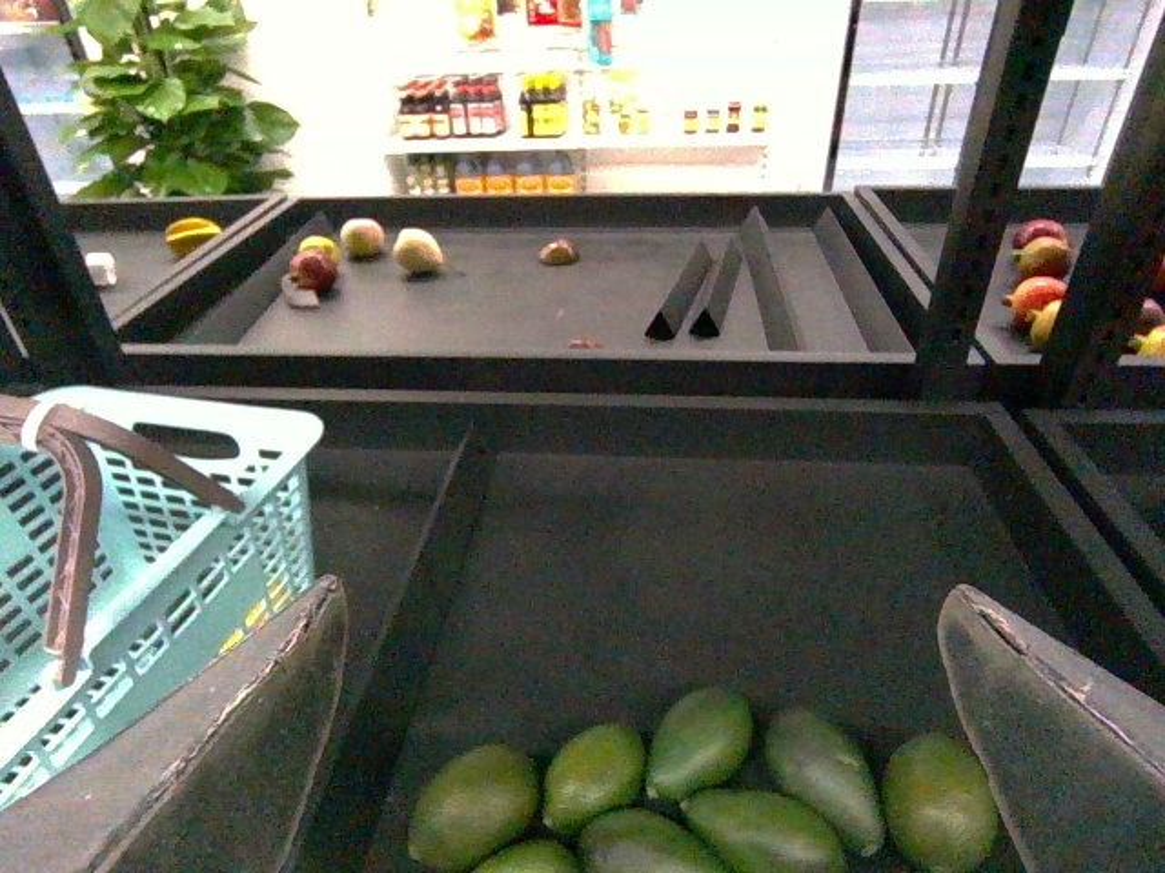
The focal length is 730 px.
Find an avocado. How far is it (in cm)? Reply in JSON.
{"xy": [761, 832], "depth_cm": 43.9}
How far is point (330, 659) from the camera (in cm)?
9.3
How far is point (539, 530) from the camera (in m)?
0.733
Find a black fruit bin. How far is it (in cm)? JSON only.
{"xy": [694, 295], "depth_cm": 121.3}
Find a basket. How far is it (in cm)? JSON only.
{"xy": [192, 573], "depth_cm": 42.3}
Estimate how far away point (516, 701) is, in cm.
55.5
